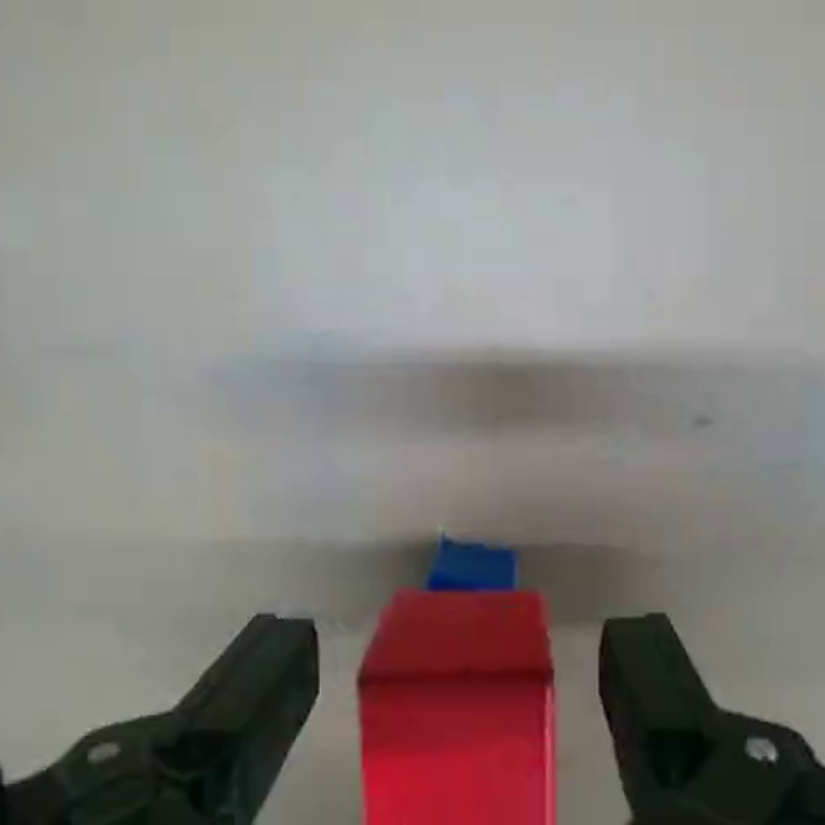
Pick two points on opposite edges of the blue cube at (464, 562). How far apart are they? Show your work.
True size: about 3.3 cm
Endpoints: (432, 562), (518, 562)
Size in the image = 518 - 432 = 86 px
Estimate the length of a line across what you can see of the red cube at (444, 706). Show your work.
True size: about 4.7 cm
Endpoints: (358, 706), (554, 706)
Size in the image = 554 - 358 = 196 px
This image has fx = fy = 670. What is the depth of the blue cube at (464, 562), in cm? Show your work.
Depth = focal length * true size / size in the image = 670 * 3.3 / 86 = 25.7 cm
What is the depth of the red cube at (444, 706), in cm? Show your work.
Depth = focal length * true size / size in the image = 670 * 4.7 / 196 = 16.1 cm
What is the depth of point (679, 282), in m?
0.25
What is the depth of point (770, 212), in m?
0.25
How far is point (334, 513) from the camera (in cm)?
26.5
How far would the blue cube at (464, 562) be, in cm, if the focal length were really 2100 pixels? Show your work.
Depth = focal length * true size / size in the image = 2100 * 3.3 / 86 = 80.6 cm
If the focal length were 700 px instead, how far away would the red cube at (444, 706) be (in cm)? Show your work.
Depth = focal length * true size / size in the image = 700 * 4.7 / 196 = 16.8 cm
